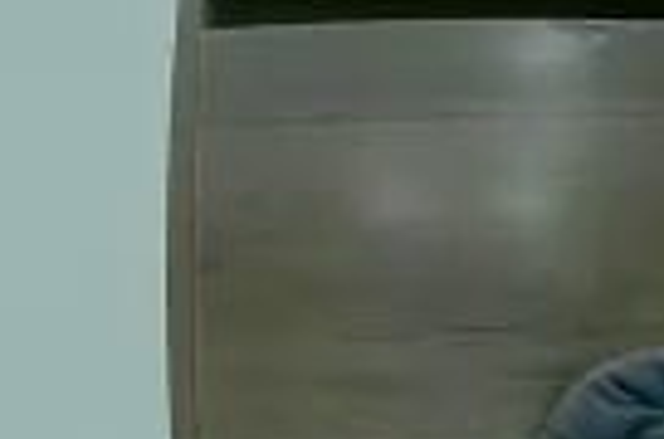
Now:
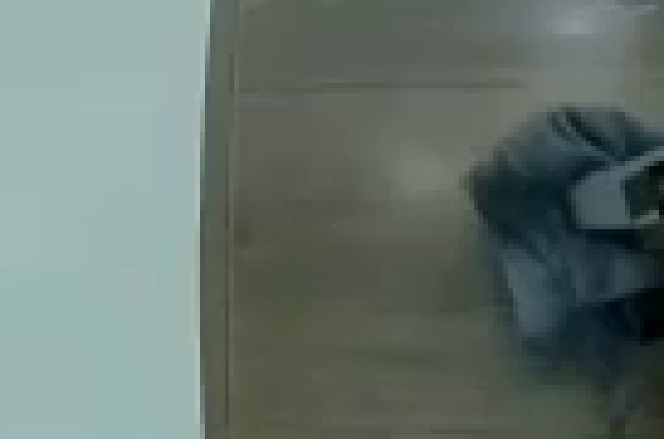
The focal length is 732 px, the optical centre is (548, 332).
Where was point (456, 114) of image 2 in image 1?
[422, 146]
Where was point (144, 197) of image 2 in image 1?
[114, 221]
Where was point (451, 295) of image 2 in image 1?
[419, 321]
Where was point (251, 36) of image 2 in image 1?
[214, 69]
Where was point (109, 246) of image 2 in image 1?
[80, 270]
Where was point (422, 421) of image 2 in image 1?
out of view
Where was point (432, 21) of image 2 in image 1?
[394, 53]
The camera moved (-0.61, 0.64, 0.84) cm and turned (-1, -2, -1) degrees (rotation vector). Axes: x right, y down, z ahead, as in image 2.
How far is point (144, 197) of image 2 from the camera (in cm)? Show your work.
Same point in image 1: (114, 221)
Lens distortion: too large to triangulate
Depth ≈ 95.0 cm
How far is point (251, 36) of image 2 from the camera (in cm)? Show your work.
Same point in image 1: (214, 69)
Lens distortion: too large to triangulate
Depth ≈ 40.7 cm
